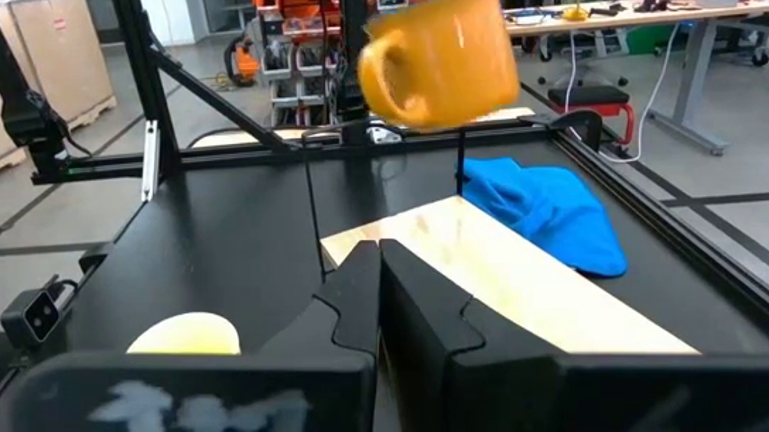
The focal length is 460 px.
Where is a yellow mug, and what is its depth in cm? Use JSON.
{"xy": [437, 72], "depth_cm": 33.3}
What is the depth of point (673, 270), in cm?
49.8
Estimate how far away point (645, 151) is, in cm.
235.9
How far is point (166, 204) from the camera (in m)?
0.741
